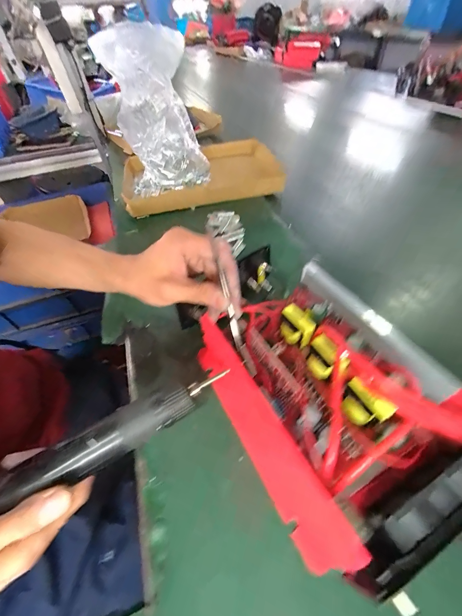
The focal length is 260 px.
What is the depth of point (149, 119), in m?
0.45
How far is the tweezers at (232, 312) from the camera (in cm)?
23.8
